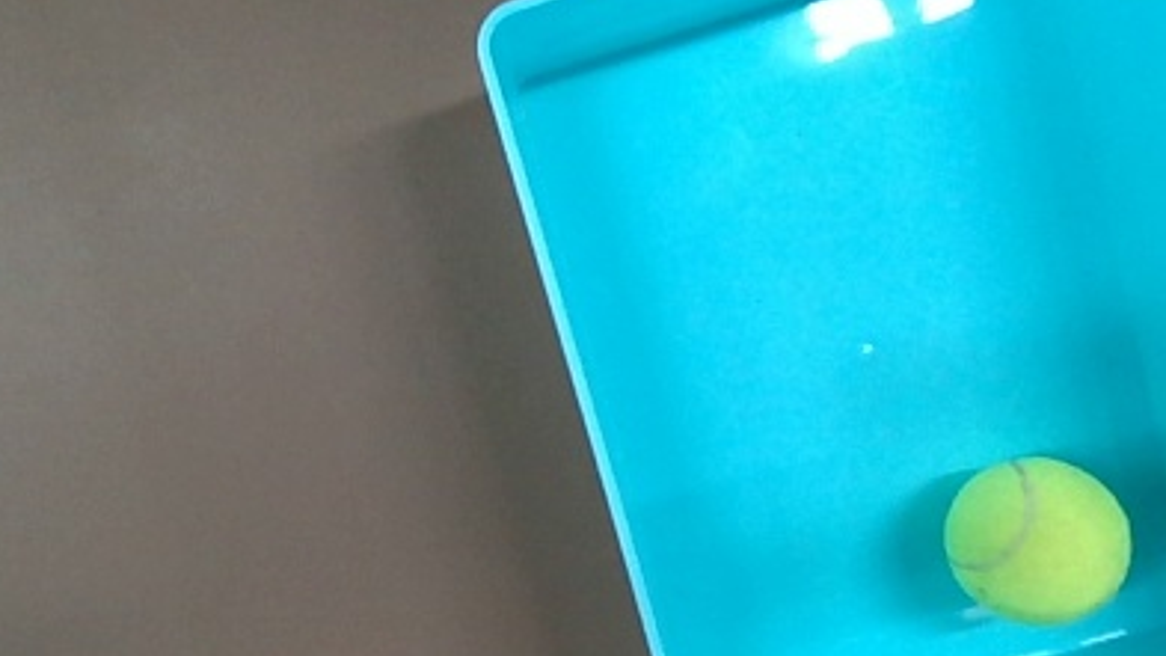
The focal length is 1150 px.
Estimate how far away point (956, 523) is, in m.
0.452
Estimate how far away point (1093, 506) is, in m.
0.427
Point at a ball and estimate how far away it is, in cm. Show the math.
Position in the image: (1039, 538)
Edges: (1038, 458), (1038, 624)
Apparent size = 624 - 458 = 166 px
Actual size ≈ 6.3 cm
Distance from the camera = focal length · actual size / apparent size = 1150 · 6.3 / 166 = 43.6 cm
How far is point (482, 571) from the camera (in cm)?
49.7
